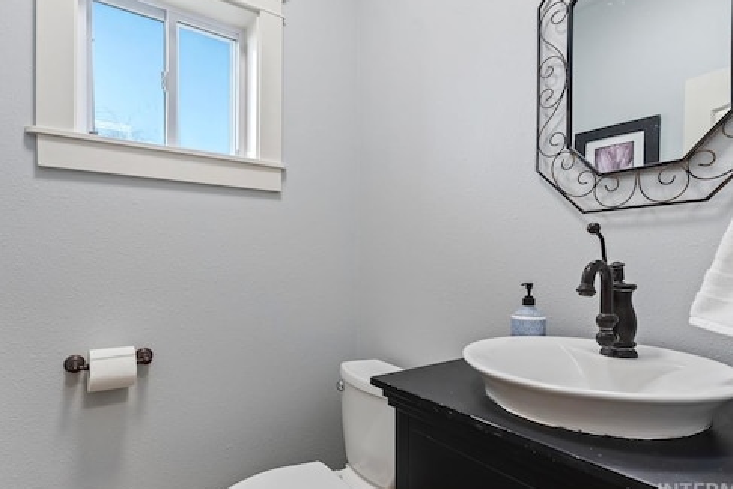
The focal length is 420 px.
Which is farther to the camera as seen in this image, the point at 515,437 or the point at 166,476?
the point at 166,476

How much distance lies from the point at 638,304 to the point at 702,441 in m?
0.44

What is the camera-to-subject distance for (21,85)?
1.17 metres

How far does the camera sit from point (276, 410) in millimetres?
1615

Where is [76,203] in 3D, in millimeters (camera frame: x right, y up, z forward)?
(-865, 120, 1240)

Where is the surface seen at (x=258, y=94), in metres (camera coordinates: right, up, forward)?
(-0.41, 0.57, 1.59)

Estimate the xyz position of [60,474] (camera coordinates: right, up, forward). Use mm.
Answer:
(-894, -674, 1201)

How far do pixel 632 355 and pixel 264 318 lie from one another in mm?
1188

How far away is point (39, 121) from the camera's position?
3.87 feet

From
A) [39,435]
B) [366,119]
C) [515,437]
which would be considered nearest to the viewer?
[515,437]

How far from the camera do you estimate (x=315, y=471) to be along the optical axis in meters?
1.37

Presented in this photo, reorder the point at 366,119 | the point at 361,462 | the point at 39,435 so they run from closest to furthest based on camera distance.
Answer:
1. the point at 39,435
2. the point at 361,462
3. the point at 366,119

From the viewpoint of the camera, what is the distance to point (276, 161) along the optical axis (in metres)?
1.61

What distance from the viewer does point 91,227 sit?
4.13 feet

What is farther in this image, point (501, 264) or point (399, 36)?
point (399, 36)

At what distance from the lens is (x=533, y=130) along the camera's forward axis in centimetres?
122

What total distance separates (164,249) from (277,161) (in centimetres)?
52

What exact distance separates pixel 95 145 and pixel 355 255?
40.5 inches

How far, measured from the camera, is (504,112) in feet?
4.21

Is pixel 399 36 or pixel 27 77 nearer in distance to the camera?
pixel 27 77

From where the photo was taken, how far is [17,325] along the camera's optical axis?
115cm

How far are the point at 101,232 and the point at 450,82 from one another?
1222 mm

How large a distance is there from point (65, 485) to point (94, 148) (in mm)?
1002
